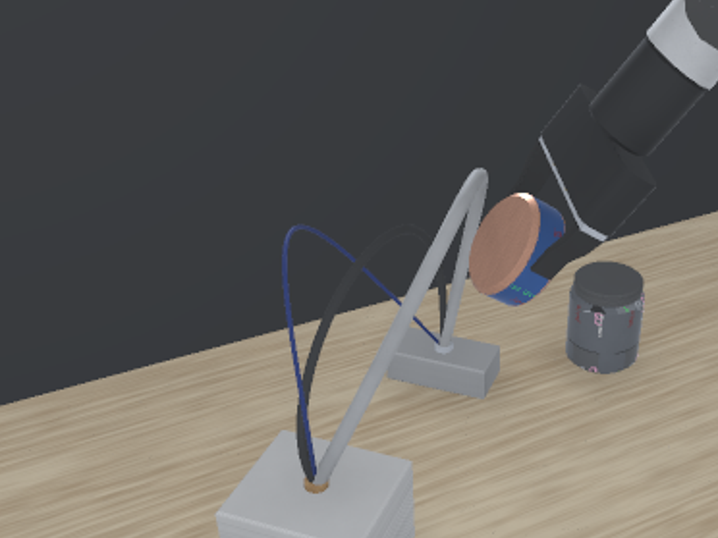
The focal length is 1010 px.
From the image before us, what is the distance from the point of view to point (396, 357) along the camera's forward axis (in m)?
1.061

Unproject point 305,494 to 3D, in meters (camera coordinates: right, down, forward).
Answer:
(-0.043, 0.180, 0.803)

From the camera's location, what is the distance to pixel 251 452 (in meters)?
0.992

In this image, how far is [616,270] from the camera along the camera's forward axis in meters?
1.057

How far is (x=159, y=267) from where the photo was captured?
133.7 centimetres

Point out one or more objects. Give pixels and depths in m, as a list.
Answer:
- jar (605,317): 1.024 m
- can (514,249): 0.761 m

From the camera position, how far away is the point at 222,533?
0.803m

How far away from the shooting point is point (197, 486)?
95.4 cm

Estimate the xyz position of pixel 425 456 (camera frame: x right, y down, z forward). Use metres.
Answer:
(0.064, 0.182, 0.971)

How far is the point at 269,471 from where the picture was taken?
83.0 cm

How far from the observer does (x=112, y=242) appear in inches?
51.07
